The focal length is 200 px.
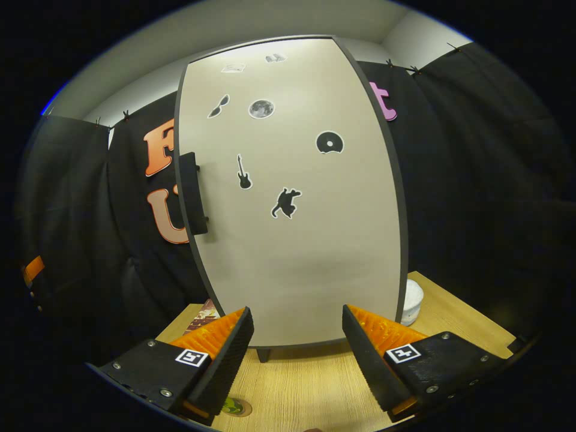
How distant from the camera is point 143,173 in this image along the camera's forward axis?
0.78 meters

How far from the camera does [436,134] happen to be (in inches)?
29.40

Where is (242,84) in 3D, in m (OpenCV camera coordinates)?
(-0.085, -0.270, 0.260)

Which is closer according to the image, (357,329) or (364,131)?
(357,329)

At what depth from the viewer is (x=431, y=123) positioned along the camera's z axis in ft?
2.45

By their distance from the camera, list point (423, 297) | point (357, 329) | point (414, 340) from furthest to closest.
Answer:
point (423, 297), point (357, 329), point (414, 340)

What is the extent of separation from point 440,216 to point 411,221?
0.21 metres

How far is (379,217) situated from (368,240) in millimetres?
44

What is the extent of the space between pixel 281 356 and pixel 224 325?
427mm

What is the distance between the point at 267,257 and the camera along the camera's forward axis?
0.28m

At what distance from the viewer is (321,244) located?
0.914 ft

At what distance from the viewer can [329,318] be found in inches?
11.48

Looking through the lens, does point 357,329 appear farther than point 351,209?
No

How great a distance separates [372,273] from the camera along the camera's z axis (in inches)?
10.96

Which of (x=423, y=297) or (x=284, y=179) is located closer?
(x=284, y=179)

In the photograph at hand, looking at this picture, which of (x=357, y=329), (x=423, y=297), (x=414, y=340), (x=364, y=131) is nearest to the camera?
(x=414, y=340)

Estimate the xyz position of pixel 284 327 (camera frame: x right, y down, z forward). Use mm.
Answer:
(-9, 233, 299)

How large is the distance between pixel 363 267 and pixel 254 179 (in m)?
0.23

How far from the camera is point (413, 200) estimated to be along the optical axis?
76.6 centimetres

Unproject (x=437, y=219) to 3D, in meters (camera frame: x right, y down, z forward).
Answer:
(0.759, 0.014, 0.761)

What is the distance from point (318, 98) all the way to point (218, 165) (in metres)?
0.20

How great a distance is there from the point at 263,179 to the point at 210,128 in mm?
142

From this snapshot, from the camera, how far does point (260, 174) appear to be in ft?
0.90
